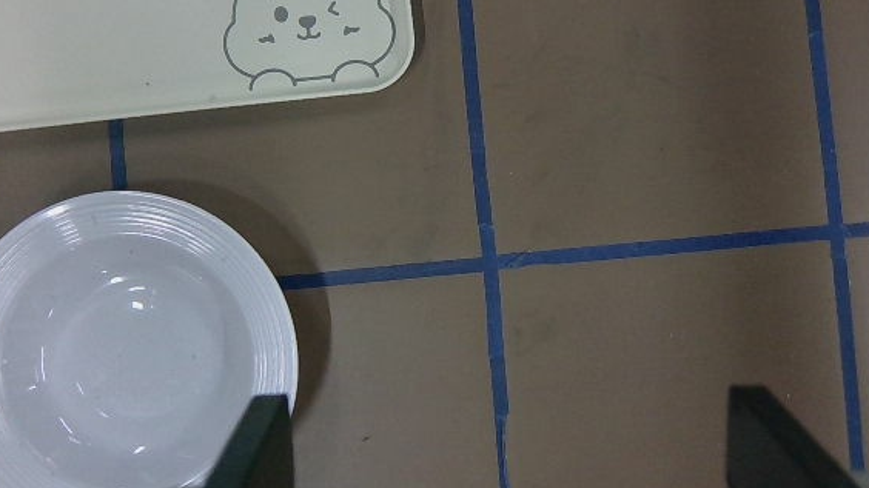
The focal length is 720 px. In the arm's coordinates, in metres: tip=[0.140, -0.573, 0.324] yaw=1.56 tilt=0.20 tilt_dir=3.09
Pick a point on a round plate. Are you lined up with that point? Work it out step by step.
Round plate: at (125, 325)
Spot straight below the gripper: (468, 275)
Gap right in the picture ≈ -0.231 m
Gap up in the picture ≈ -0.027 m
Picture right, in the arm's axes = (cos(yaw), sin(yaw)) = (cos(1.56), sin(1.56)) = (0.011, 1.000)
Picture up, in the arm's axes = (-sin(yaw), cos(yaw)) = (-1.000, 0.011)
Move = gap right * picture right + gap up * picture up = -0.231 * (0.011, 1.000) + (-0.027) * (-1.000, 0.011) = (0.024, -0.231) m
Target = tip + move = (0.140, -0.573) + (0.024, -0.231) = (0.164, -0.804) m
Length of the move = sqrt(0.024^2 + (-0.231)^2) = 0.232 m
Lined up (within 0.02 m)? 0.232 >= 0.02, so no
